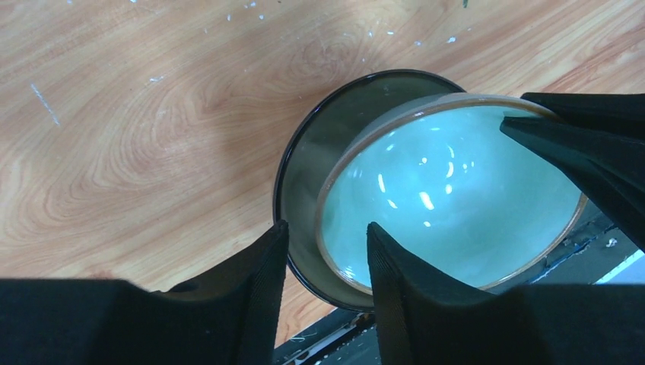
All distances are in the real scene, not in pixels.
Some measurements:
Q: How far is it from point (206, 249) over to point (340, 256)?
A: 10.8 cm
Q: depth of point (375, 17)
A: 20.5 cm
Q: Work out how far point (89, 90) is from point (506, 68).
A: 27.2 cm
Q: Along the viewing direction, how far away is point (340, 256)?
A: 14.6 cm
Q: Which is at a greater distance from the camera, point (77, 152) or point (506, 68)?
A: Point (506, 68)
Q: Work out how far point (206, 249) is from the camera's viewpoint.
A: 21.2 cm
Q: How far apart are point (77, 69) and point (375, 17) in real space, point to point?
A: 17.0 cm
